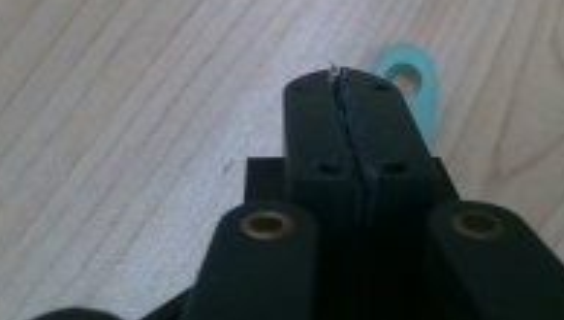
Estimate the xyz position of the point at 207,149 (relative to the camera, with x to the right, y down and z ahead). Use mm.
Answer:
(-17, -2, 141)

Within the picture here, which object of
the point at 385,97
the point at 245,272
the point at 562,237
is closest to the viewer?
the point at 245,272

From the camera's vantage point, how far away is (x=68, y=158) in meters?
0.143

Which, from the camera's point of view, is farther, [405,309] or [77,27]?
[77,27]

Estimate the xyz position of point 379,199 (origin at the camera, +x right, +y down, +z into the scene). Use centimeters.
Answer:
(1.2, 0.5, 8.1)

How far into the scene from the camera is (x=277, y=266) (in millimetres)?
68

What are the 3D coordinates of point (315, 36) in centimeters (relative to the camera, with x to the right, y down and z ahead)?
(0.8, -2.8, 14.3)

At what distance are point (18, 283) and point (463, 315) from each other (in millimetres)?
107

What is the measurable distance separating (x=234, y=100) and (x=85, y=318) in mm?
84

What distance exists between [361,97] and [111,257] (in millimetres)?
71

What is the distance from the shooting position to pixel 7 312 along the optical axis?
140mm

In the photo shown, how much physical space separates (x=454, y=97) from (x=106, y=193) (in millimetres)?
80

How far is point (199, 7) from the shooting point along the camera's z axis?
14.6 centimetres

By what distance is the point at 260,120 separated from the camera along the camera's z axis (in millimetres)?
141

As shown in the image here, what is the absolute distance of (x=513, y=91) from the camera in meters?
0.137

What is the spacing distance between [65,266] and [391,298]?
0.083 metres

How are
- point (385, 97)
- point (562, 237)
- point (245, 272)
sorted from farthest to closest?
1. point (562, 237)
2. point (385, 97)
3. point (245, 272)

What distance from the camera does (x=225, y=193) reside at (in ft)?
0.458

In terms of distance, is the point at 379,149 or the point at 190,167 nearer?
the point at 379,149

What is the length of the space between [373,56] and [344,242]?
0.223 feet

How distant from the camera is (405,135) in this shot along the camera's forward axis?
0.293ft

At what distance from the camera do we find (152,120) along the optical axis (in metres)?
0.143

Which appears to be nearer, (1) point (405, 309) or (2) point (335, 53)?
(1) point (405, 309)
